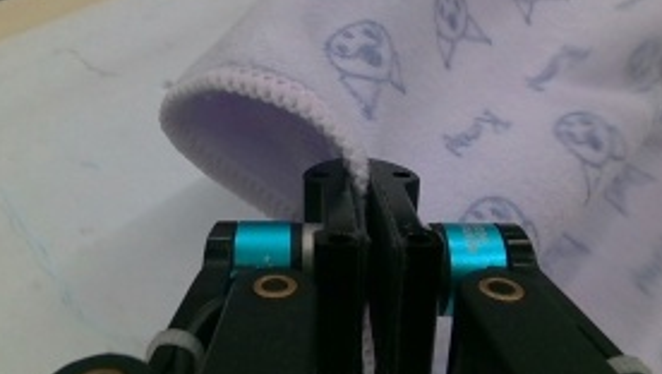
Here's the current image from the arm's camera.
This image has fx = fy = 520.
range to point (x=588, y=255): 201 mm
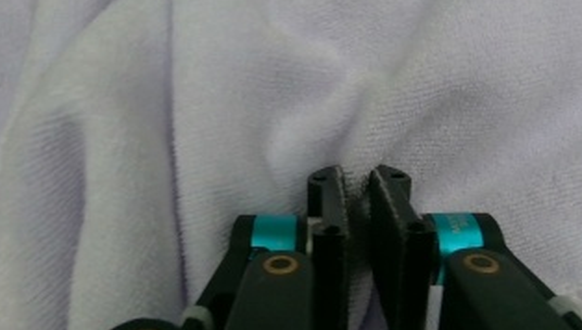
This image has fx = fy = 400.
range to the towel @ (x=440, y=84): 113 mm
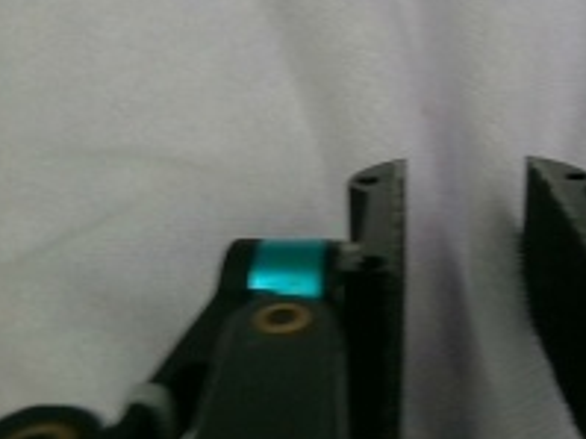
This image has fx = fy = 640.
range to point (x=75, y=92): 155 mm
